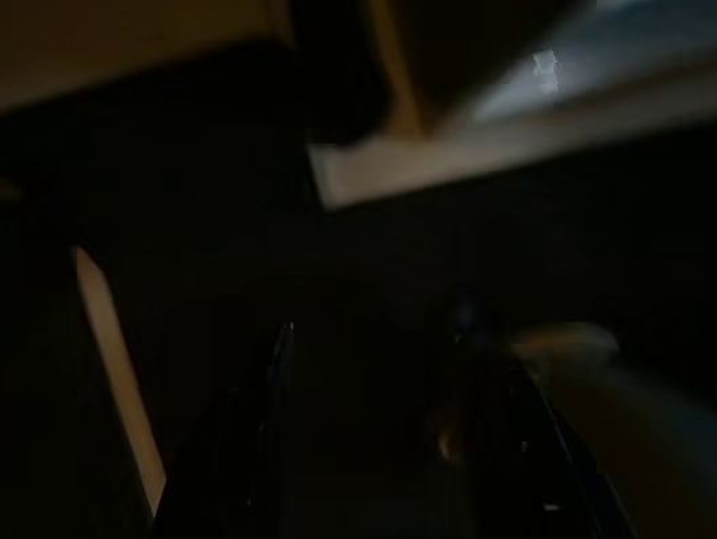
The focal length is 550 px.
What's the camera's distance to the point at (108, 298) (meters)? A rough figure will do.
Somewhere near 0.68 m.
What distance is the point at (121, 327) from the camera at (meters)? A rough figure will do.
Maybe 0.68 m.
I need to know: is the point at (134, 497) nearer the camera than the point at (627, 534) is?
No.
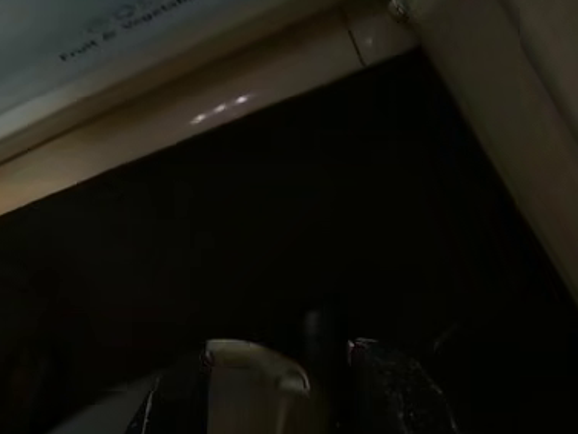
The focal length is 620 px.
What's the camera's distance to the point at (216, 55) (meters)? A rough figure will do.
Somewhere near 0.66 m.
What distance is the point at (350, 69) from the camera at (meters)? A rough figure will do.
Maybe 0.69 m.
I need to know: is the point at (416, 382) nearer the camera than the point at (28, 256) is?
Yes.
